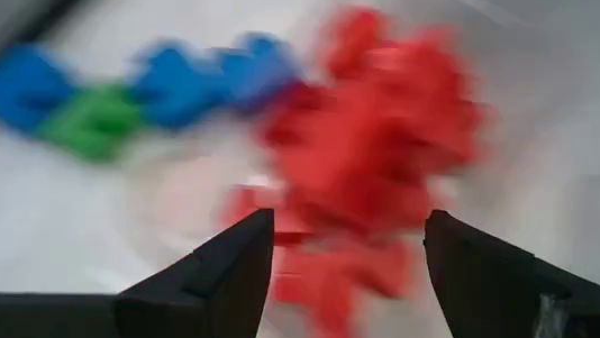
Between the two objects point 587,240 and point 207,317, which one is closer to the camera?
point 207,317

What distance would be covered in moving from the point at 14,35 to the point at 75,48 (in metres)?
0.045

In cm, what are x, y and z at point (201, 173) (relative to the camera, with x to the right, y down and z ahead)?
(-8.0, 0.4, 29.6)

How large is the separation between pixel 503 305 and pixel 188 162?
0.268 m

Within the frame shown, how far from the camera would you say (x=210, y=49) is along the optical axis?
33.4 centimetres

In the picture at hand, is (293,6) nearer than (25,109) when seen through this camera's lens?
No

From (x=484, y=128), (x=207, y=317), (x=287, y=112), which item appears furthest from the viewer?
(x=484, y=128)

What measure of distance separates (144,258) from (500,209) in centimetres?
28.7

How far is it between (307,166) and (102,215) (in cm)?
16.9

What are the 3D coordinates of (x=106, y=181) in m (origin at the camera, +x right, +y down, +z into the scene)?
(-0.154, 0.010, 0.289)

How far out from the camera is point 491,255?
0.072 meters

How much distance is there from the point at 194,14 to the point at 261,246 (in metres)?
0.318

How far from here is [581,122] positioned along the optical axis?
33.3 centimetres

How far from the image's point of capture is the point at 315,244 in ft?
0.799

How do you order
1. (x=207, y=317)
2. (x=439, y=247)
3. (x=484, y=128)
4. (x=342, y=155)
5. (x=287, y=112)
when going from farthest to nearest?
(x=484, y=128)
(x=287, y=112)
(x=342, y=155)
(x=439, y=247)
(x=207, y=317)

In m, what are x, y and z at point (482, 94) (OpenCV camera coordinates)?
(0.172, -0.070, 0.337)

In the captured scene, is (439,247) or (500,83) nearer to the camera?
(439,247)

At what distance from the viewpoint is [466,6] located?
0.372 metres

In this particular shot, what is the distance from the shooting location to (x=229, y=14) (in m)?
0.349

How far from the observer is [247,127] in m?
0.312

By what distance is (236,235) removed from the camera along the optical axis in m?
0.086

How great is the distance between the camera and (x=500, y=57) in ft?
1.156

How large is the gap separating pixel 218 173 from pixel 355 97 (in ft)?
0.417
